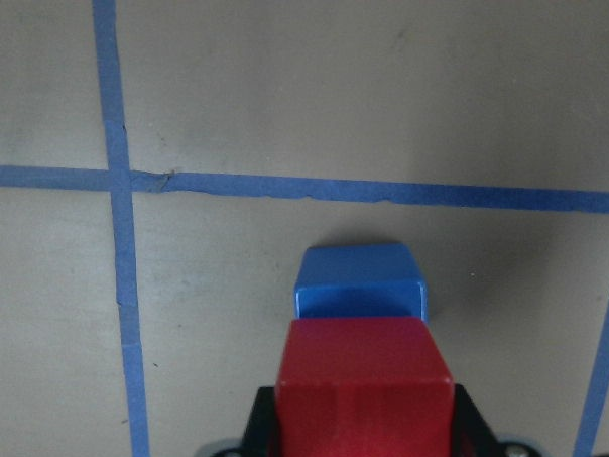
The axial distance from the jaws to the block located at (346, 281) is 0.022 meters.
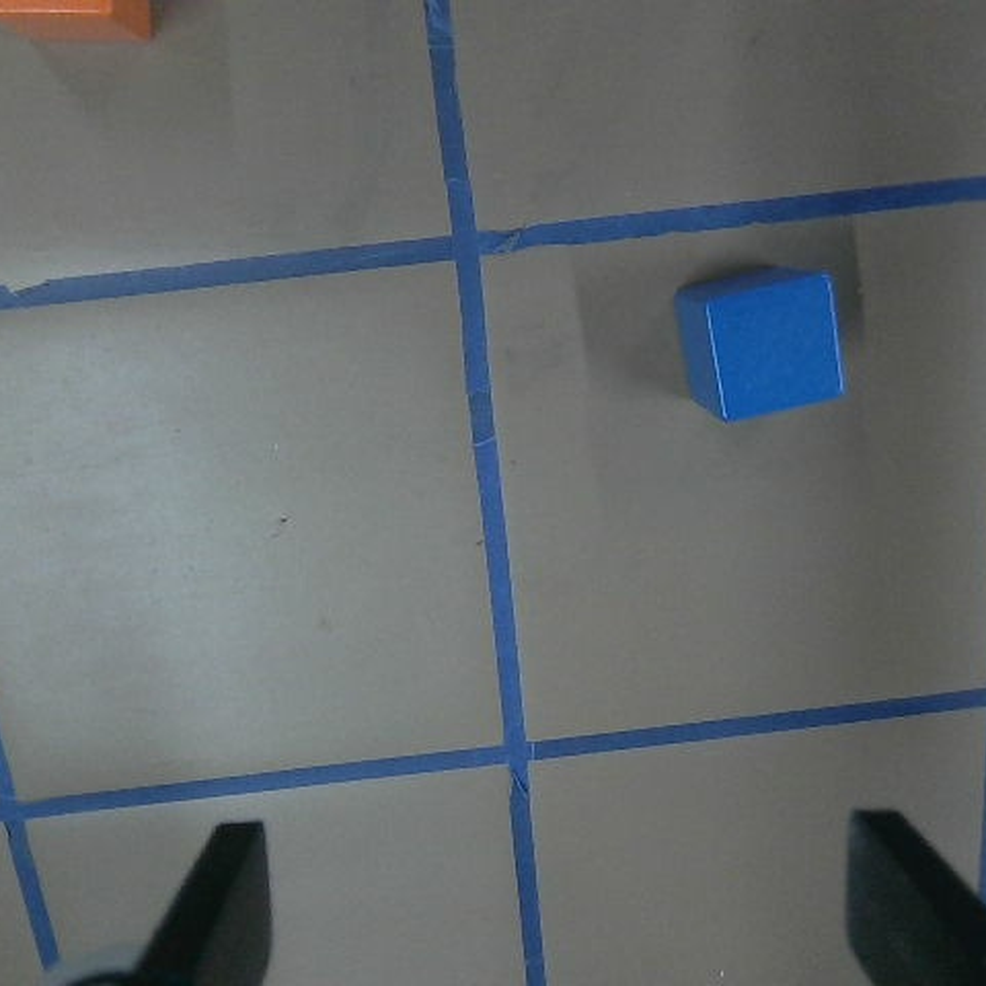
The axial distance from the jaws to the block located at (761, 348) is 0.217 meters.
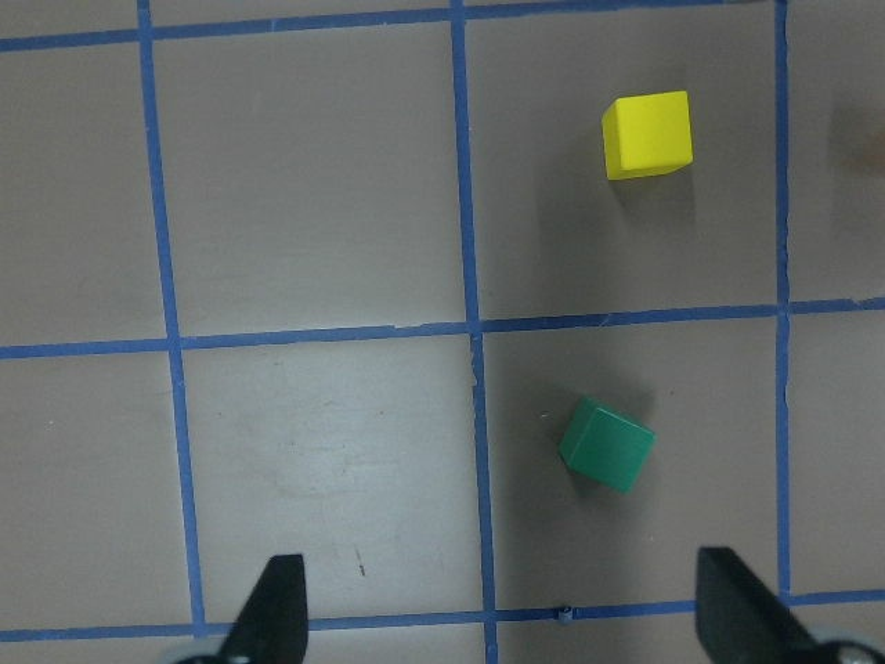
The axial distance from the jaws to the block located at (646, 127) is 0.302 meters.
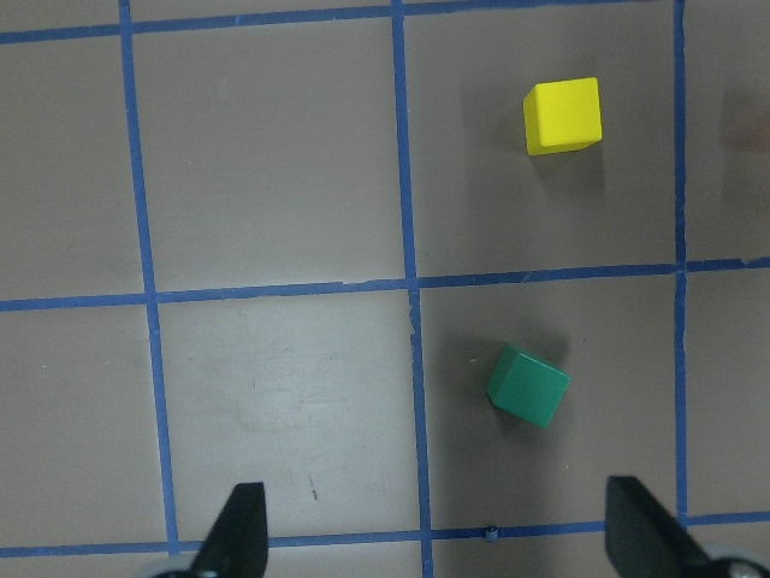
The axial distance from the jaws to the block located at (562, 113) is 0.302 meters.
